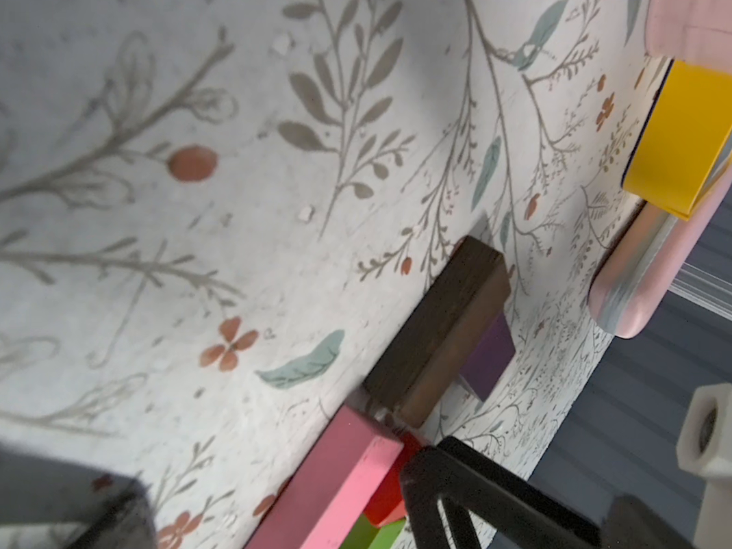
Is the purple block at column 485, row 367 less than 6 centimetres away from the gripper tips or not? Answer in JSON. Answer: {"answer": false}
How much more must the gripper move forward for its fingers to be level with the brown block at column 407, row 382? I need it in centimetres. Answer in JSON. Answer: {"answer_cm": 5.0}
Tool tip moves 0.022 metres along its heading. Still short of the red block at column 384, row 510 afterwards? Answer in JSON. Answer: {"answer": true}
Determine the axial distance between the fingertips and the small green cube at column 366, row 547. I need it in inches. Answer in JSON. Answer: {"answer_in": 2.0}
